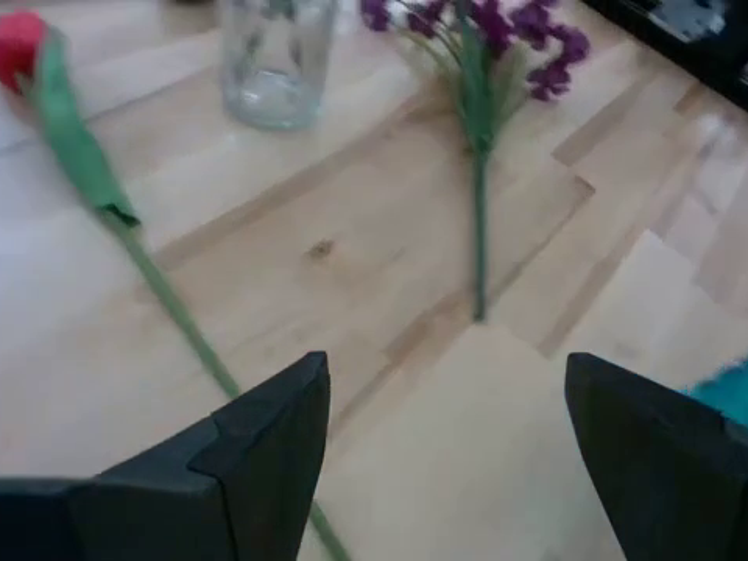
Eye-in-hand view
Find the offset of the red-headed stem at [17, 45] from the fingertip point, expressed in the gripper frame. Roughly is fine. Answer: Left 204 mm, up 83 mm and forward 178 mm.
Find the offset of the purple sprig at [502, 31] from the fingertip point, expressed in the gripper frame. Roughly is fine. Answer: Right 66 mm, up 109 mm and forward 348 mm.
